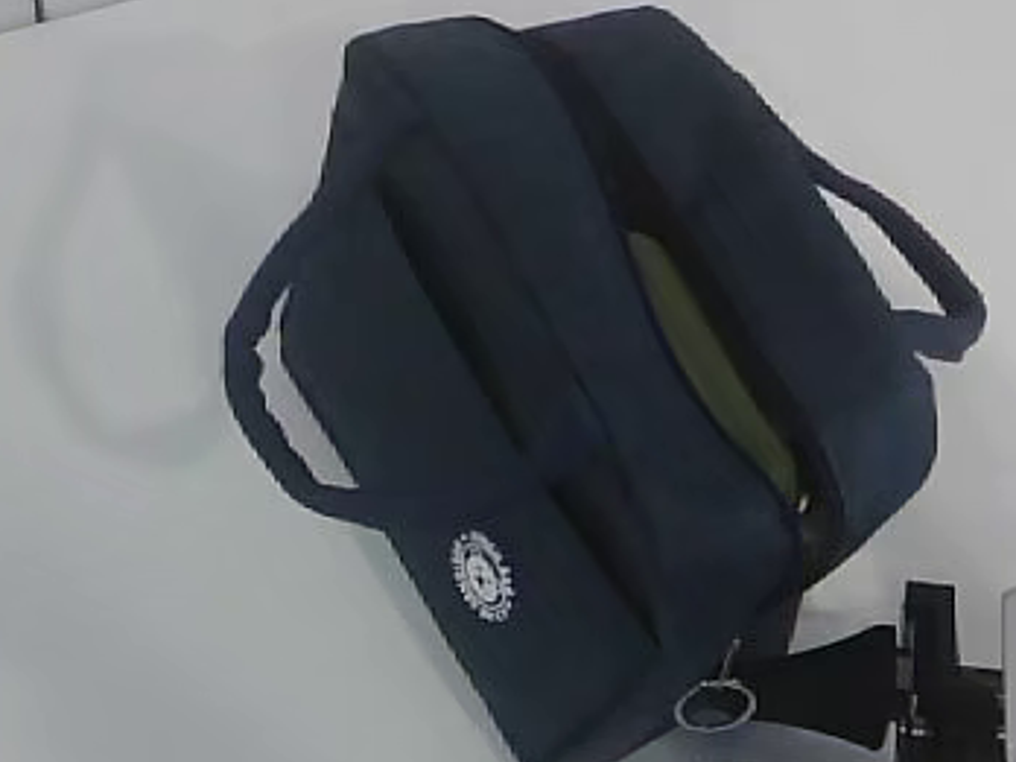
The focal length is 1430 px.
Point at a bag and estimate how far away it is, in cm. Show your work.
Location: (614, 381)
Endpoints: (325, 163), (816, 577)
Apparent span = √((816 - 325)² + (577 - 163)²) = 642 px
Real span ≈ 21.4 cm
Distance from the camera = focal length × real span / apparent span = 1430 × 21.4 / 642 = 47.7 cm
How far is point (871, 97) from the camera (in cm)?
77.5
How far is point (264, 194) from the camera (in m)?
0.636
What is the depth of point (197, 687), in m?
0.537
